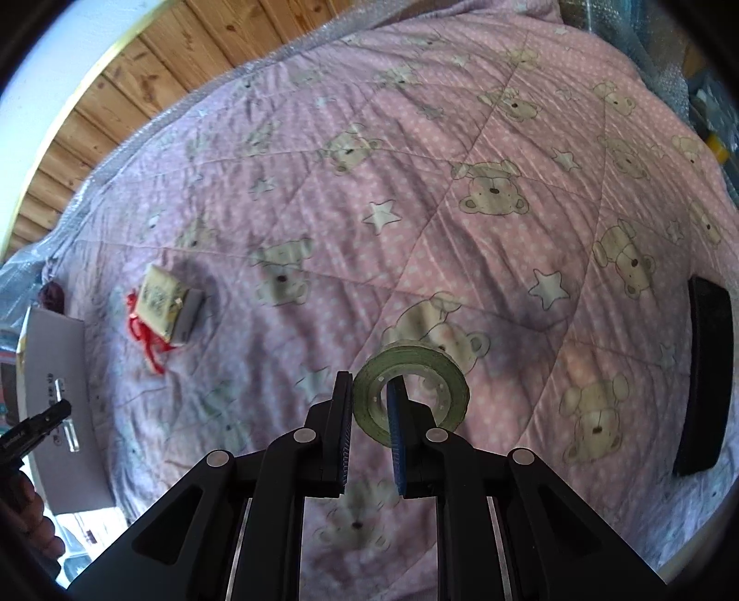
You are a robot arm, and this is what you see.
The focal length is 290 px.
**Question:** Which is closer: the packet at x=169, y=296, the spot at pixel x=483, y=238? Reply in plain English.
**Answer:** In the comparison between the packet at x=169, y=296 and the spot at pixel x=483, y=238, the closer to the camera is the spot at pixel x=483, y=238.

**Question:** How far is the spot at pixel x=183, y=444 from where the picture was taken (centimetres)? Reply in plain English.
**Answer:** Seen from the camera, the spot at pixel x=183, y=444 lies at a depth of 19.9 centimetres.

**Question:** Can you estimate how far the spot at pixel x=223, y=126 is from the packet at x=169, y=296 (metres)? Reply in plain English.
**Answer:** The distance separating the packet at x=169, y=296 and the spot at pixel x=223, y=126 is roughly 0.257 metres.

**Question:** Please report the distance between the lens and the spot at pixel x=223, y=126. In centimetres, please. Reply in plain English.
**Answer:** The camera sees the spot at pixel x=223, y=126 at a depth of 30.0 centimetres.

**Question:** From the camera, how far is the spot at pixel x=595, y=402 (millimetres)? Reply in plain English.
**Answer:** The spot at pixel x=595, y=402 is at a depth of 134 millimetres.

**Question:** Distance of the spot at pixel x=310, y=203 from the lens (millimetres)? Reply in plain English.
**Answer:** In this image, the depth of the spot at pixel x=310, y=203 is roughly 222 millimetres.

